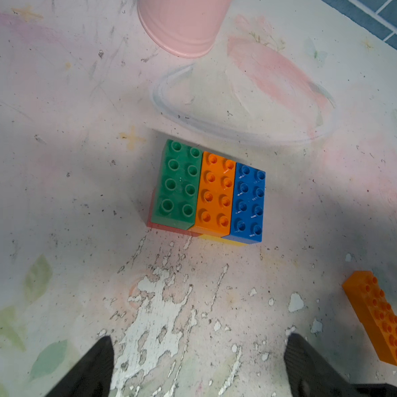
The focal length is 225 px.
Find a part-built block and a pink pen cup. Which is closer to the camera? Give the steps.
Part-built block: pixel (213, 192), depth ≈ 19.2 cm
Pink pen cup: pixel (181, 25), depth ≈ 22.5 cm
Comparison: 19.2 < 22.5
Closer: part-built block
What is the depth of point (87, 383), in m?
0.070
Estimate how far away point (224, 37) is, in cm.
28.7
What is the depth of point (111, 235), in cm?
19.3
